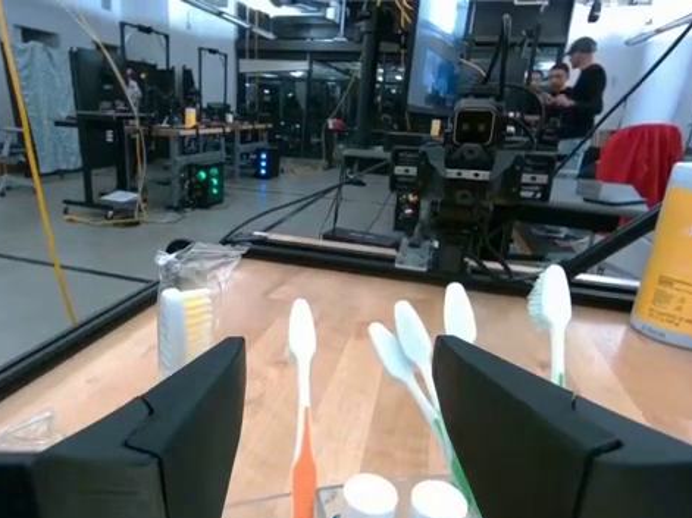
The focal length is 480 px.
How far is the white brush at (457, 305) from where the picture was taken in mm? 225
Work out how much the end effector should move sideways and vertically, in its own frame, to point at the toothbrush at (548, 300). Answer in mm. right 114 and down 38
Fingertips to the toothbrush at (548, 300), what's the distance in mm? 167
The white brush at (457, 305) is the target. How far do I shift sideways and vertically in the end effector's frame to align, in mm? right 67 and down 38
